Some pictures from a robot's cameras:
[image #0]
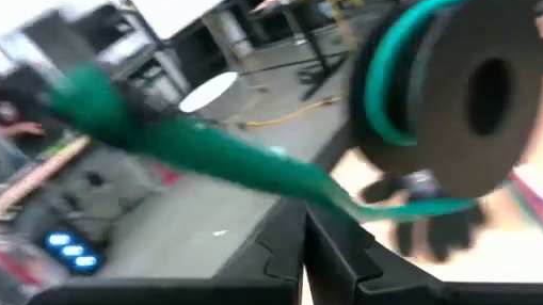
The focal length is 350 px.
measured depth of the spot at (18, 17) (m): 3.33
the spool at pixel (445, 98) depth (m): 0.11
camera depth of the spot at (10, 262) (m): 2.47
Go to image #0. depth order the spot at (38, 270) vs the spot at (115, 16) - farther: spot at (115, 16)
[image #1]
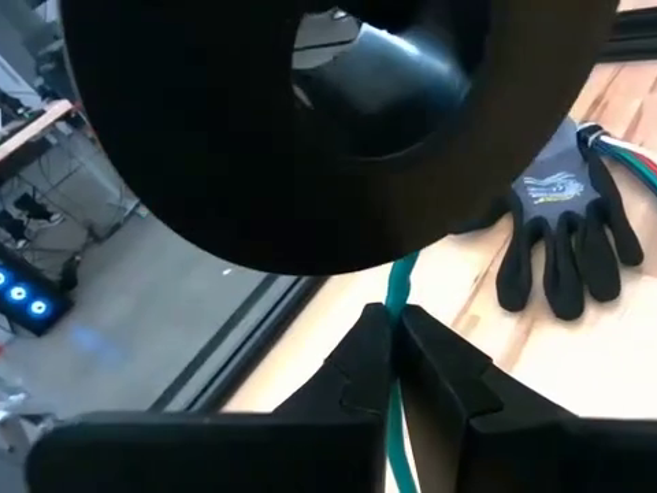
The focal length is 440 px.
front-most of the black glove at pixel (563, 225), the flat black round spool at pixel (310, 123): flat black round spool
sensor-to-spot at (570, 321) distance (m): 0.30
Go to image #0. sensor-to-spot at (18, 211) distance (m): 2.59
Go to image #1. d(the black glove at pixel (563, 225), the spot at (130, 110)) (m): 0.34
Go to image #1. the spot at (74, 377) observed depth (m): 1.96
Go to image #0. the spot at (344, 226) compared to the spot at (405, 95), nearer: spot at (344, 226)
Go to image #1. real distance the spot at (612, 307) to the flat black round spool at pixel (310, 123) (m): 0.30
